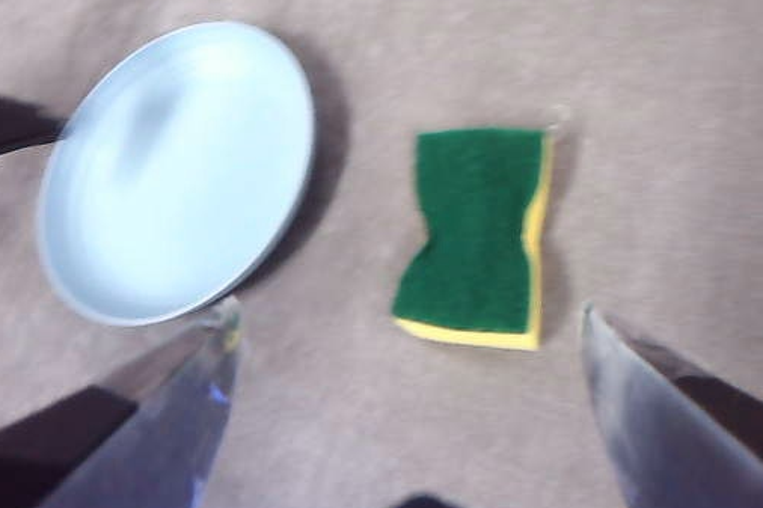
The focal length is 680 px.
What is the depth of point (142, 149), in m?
0.454
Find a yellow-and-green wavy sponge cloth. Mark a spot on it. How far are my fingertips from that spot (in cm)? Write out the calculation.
Where the fingertips would meet: at (412, 322), depth ≈ 13.4 cm
Yellow-and-green wavy sponge cloth: at (475, 234), depth ≈ 31.4 cm
Ahead = object depth − fingertip depth = 31.4 − 13.4 = 18.0 cm
Right of the fingertips ≈ 2.9 cm
Down from the fingertips ≈ -0.6 cm
Total distance = √(ahead² + right² + down²) = √(18.0² + 2.9² + (-0.6)²) = 18.2 cm
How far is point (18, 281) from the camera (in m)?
0.463
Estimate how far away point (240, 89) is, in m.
0.442
